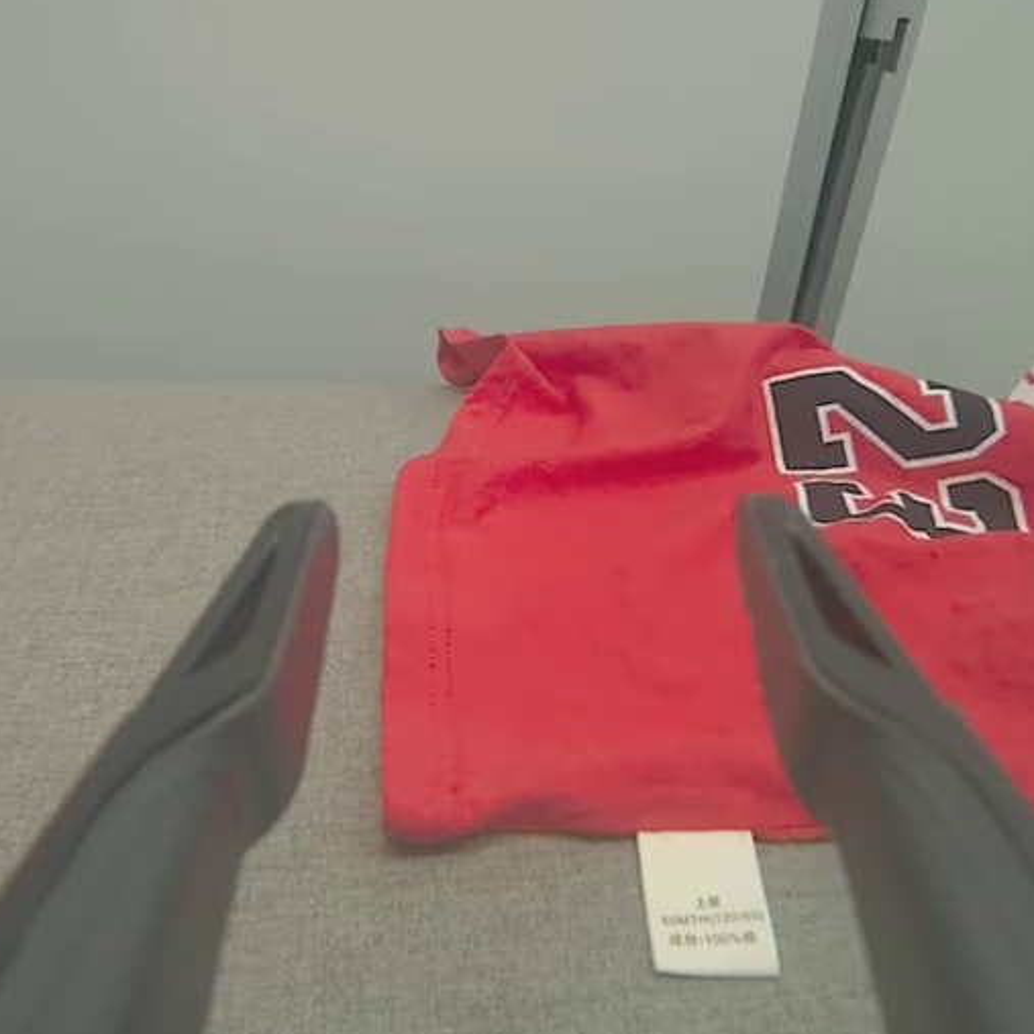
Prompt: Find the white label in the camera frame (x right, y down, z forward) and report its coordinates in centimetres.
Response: [3.2, 9.0, 21.2]

